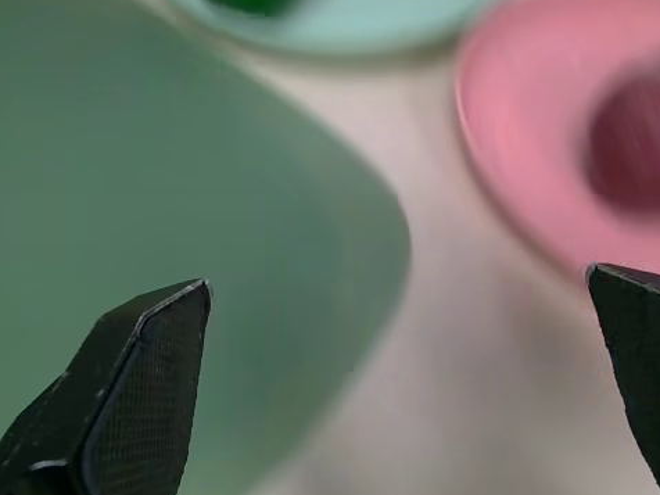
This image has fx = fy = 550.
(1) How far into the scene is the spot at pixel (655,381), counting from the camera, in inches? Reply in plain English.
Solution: Seen from the camera, the spot at pixel (655,381) lies at a depth of 3.1 inches.
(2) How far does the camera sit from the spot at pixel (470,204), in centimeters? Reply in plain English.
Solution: From the viewpoint of this photo, the spot at pixel (470,204) is 22.0 centimeters away.
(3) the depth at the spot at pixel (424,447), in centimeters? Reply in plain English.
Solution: Relative to the camera, the spot at pixel (424,447) sits at a depth of 16.1 centimeters.
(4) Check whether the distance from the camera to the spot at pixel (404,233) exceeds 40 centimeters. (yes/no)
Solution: No
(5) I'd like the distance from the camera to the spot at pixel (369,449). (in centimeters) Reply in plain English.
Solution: Seen from the camera, the spot at pixel (369,449) lies at a depth of 16.1 centimeters.
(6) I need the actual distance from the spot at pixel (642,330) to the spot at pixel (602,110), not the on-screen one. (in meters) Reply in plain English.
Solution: The spot at pixel (642,330) and the spot at pixel (602,110) sit about 0.153 meters from each other.
